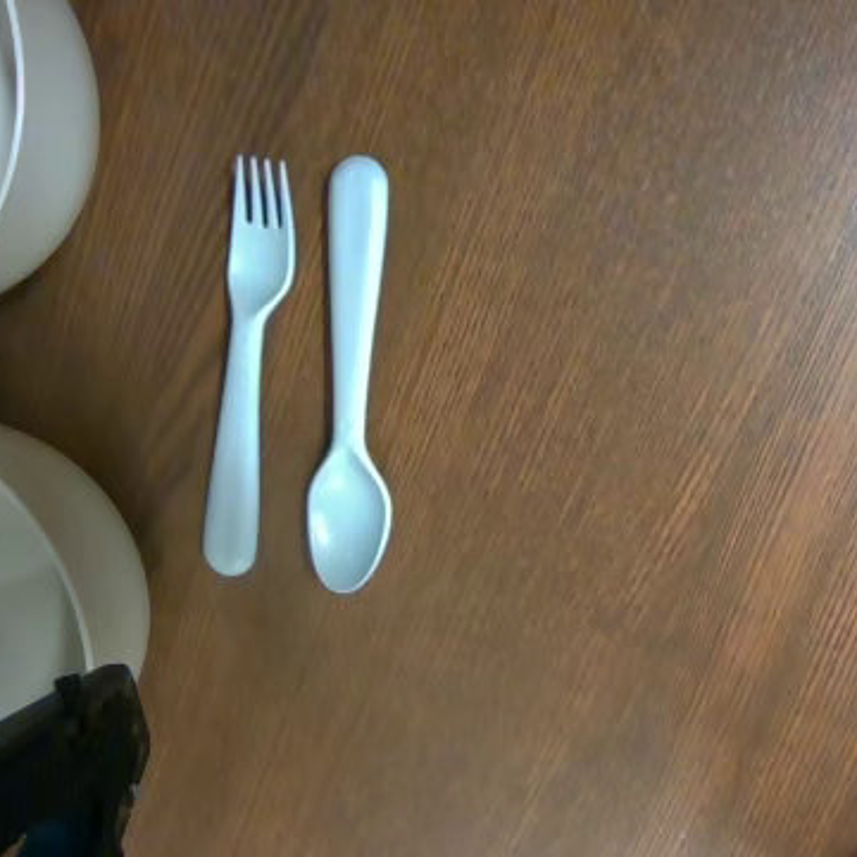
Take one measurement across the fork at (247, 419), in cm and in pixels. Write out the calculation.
True size ≈ 16.2 cm
Edge pixels: (234, 575), (269, 160)
Apparent size = sqrt((269 - 234)^2 + (575 - 160)^2) = 416 px
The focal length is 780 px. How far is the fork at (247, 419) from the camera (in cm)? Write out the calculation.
Depth = focal length * true size / apparent size = 780 * 16.2 / 416 = 30.4 cm
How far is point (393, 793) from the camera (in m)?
0.32
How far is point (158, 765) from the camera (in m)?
0.34
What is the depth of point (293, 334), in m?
0.30
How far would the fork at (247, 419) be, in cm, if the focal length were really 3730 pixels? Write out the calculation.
Depth = focal length * true size / apparent size = 3730 * 16.2 / 416 = 145.3 cm
